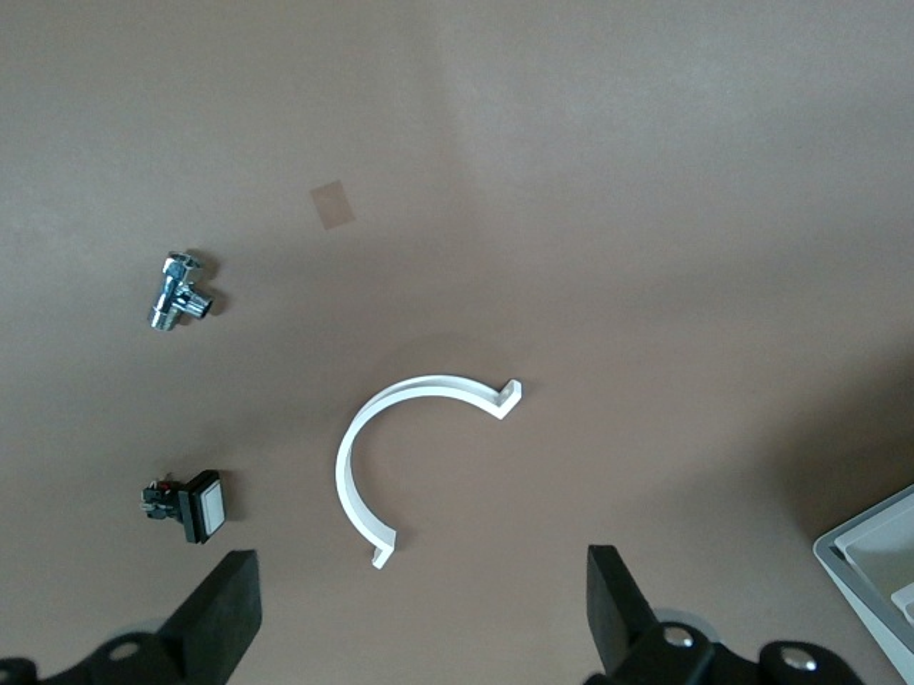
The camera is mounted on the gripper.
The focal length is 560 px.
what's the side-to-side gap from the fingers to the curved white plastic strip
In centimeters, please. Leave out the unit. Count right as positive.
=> +1.5
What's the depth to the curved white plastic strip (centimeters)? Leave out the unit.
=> 41.9
